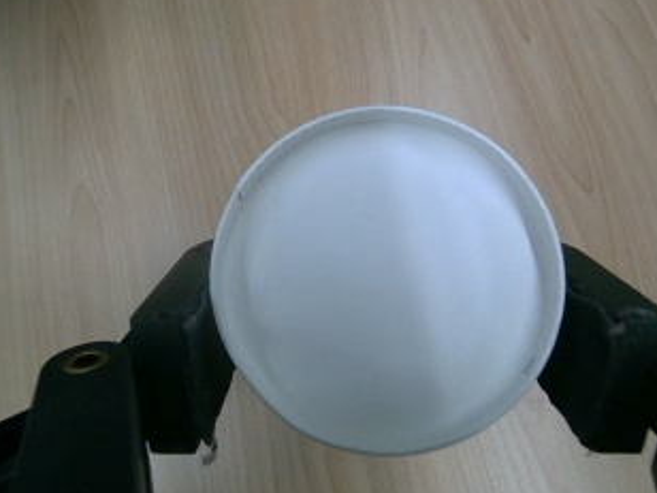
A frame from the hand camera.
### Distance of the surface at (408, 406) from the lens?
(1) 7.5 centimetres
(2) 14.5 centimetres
1

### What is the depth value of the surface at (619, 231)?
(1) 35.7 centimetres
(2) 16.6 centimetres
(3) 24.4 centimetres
3

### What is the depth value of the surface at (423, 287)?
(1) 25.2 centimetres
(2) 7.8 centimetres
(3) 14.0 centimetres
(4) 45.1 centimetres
2

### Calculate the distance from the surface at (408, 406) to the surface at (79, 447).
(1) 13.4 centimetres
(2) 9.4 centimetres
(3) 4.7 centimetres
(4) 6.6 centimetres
3

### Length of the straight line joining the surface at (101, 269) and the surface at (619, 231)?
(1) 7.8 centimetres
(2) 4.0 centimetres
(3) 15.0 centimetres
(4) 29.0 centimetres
4

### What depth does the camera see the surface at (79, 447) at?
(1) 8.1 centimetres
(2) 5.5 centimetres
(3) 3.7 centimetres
2

